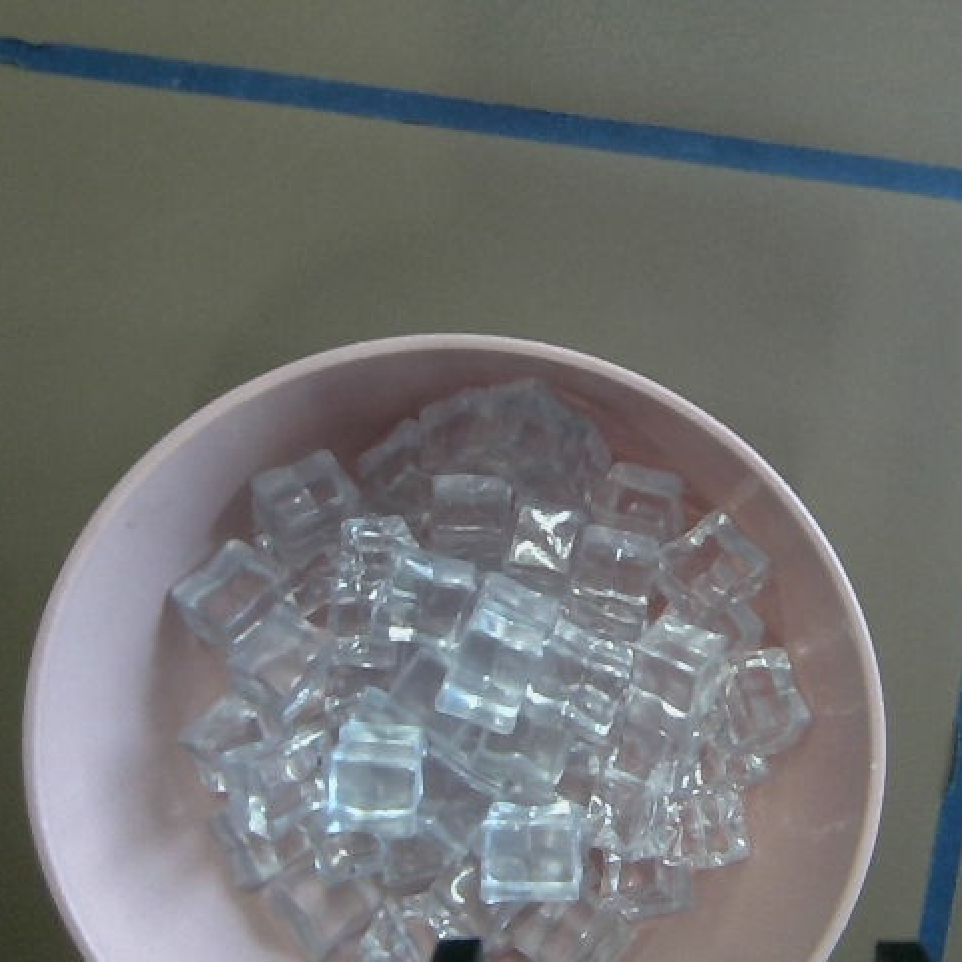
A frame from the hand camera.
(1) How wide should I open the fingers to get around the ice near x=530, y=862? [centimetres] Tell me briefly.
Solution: 2.4 cm
